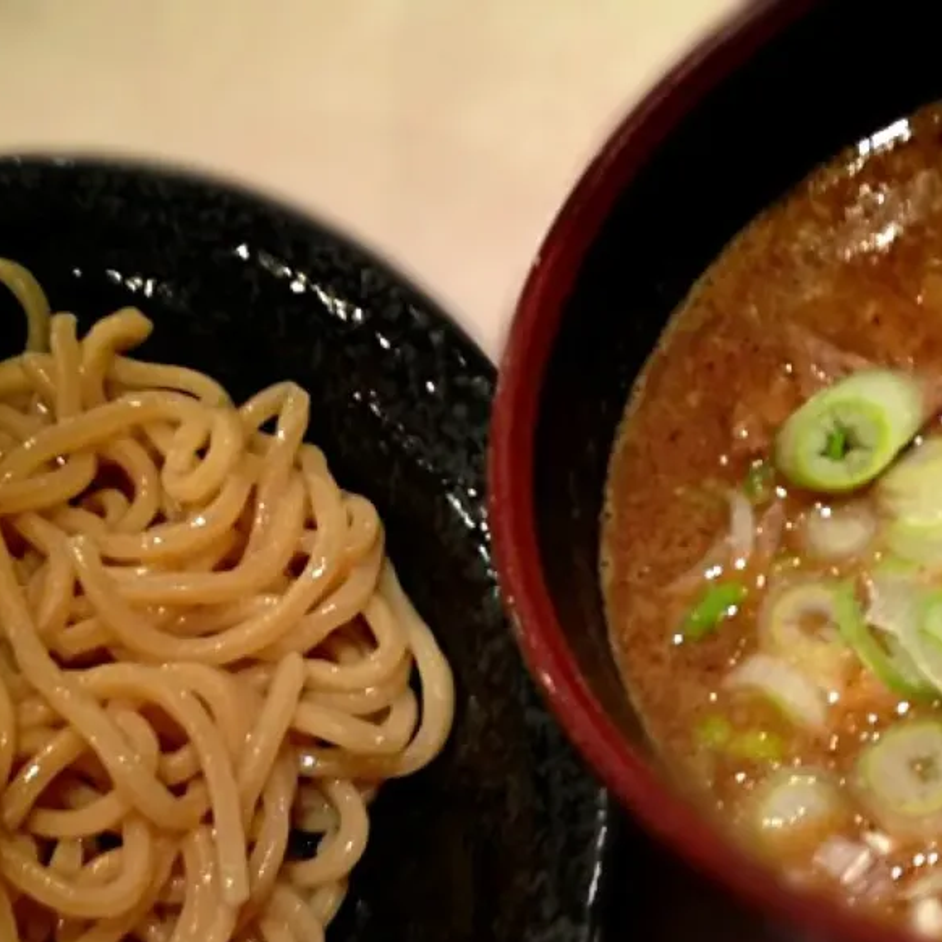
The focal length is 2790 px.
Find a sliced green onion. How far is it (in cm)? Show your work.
Position in the image: (850, 431)
Edge pixels: (780, 471), (920, 389)
Size in the image = √((920 − 780)² + (471 − 389)²) = 162 px
Physical size ≈ 1.9 cm
Depth = focal length × physical size ÷ size in the image = 2790 × 1.9 ÷ 162 = 32.7 cm
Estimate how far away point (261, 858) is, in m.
0.375
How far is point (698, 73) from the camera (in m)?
0.313
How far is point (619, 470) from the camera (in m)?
0.332
